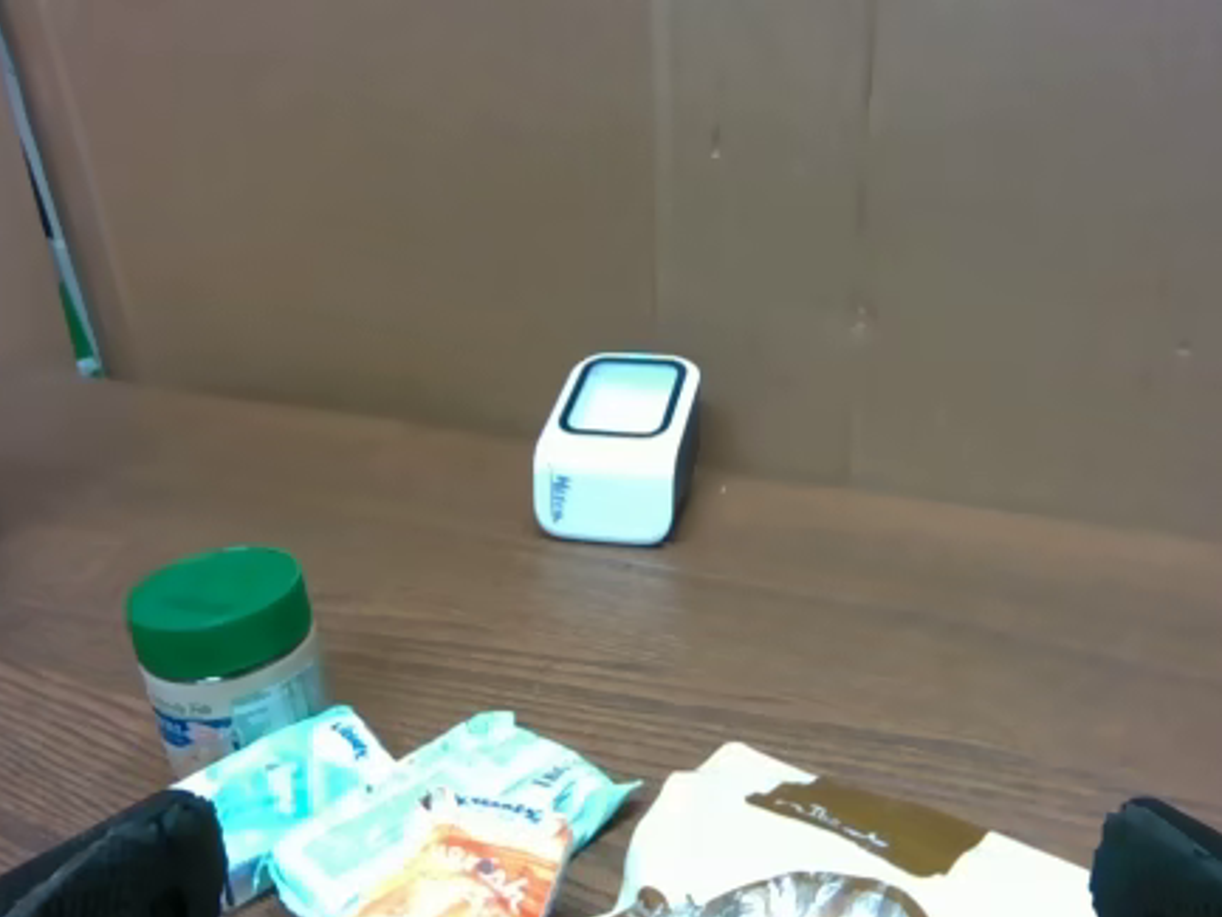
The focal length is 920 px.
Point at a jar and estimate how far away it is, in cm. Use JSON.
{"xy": [218, 608], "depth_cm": 34.9}
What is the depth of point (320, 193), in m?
0.758
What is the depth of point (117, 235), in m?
0.888
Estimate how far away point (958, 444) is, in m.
0.608
